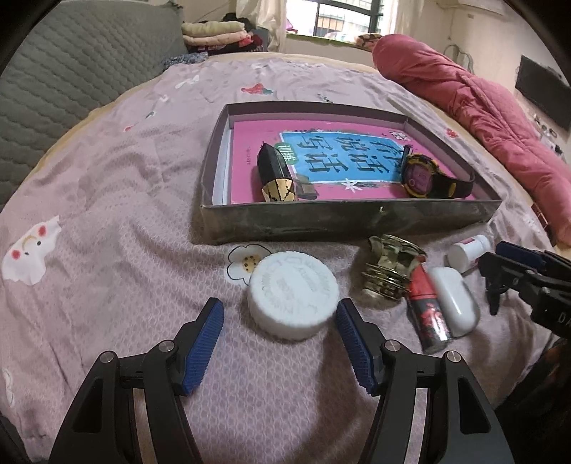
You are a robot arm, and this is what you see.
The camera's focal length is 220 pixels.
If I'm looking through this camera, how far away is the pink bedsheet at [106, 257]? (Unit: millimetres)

119 mm

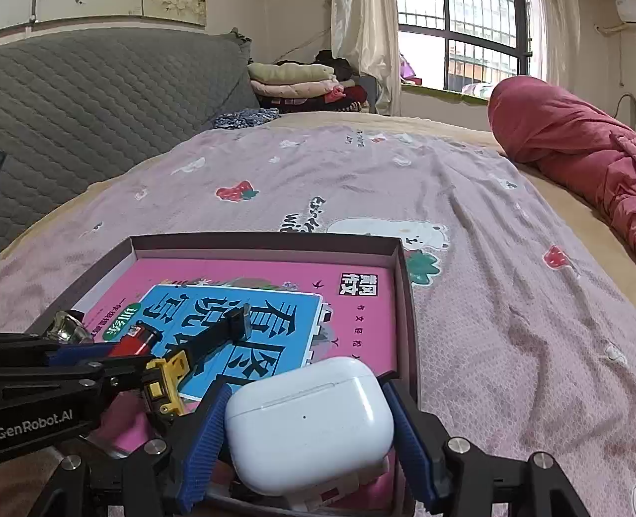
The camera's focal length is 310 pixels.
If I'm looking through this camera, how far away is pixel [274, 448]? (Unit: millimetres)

83 mm

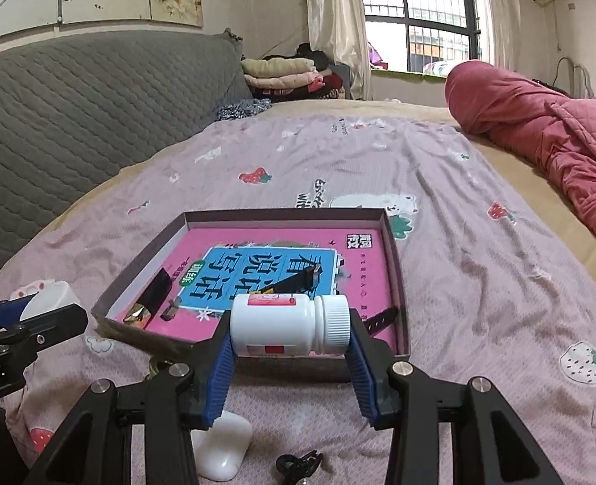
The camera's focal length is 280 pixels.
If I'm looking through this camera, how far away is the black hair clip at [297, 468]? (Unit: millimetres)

130 mm

